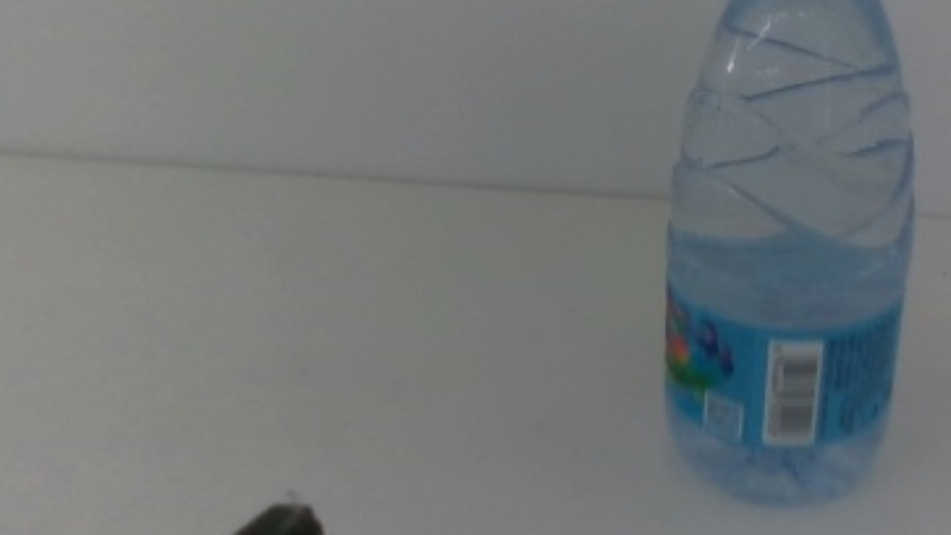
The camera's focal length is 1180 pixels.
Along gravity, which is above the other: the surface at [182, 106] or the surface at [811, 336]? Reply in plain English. The one that's higher is the surface at [811, 336].
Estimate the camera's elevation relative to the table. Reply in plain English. The camera is 22.4 centimeters above the table.
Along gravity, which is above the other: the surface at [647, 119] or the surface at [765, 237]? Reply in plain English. The one that's higher is the surface at [765, 237].
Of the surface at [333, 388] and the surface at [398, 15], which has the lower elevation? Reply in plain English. Of the surface at [333, 388] and the surface at [398, 15], the surface at [333, 388] is lower.
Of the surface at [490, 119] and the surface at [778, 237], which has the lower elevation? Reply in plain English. The one that's lower is the surface at [490, 119].
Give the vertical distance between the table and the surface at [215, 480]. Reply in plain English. Relative to the table, the height of the surface at [215, 480] is 0.0 centimeters.
